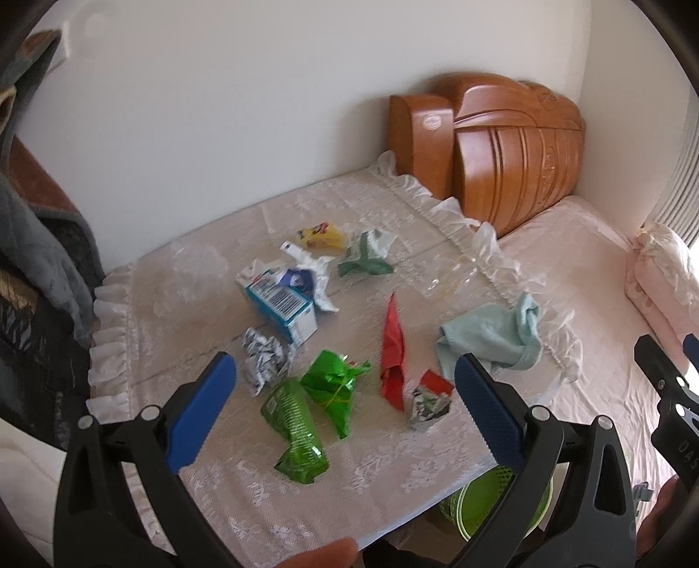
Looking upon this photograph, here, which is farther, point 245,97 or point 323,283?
point 245,97

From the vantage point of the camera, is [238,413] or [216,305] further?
[216,305]

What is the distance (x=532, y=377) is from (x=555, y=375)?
0.160ft

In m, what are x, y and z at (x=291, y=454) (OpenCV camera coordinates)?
(-0.053, 0.168, 0.225)

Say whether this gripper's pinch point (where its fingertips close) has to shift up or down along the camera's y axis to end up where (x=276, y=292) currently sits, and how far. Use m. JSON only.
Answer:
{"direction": "up", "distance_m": 0.026}

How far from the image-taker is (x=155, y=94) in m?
0.280

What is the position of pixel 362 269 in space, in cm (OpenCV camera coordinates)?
(2.5, -2.1, 37.1)

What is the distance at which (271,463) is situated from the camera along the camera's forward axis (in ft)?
0.792

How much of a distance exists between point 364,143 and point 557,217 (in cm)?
110.0

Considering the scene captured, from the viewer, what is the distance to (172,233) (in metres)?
0.480

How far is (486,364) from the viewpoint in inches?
11.48

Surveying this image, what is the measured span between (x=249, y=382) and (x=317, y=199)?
0.388 m

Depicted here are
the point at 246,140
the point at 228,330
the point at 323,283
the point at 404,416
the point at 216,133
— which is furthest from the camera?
the point at 246,140

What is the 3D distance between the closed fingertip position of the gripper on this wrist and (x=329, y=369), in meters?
0.141

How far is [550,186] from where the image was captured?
873 mm

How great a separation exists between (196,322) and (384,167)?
507mm

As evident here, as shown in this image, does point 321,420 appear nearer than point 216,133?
Yes

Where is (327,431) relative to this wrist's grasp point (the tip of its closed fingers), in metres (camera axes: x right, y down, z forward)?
(-0.019, 0.127, 0.135)

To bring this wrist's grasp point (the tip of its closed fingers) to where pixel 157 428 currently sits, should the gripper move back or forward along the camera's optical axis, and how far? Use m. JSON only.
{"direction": "back", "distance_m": 0.073}

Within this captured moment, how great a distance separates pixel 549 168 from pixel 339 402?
3.823 ft

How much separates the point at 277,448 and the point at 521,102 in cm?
104.2

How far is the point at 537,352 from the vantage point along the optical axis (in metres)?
0.261

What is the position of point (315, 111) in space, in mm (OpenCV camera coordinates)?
(-59, -352, 462)

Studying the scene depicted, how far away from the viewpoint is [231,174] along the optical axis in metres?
0.472

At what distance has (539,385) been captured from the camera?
0.274 m

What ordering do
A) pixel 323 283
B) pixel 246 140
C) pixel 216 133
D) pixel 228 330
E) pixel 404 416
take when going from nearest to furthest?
pixel 404 416 → pixel 323 283 → pixel 228 330 → pixel 216 133 → pixel 246 140

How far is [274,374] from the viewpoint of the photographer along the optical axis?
0.934 feet
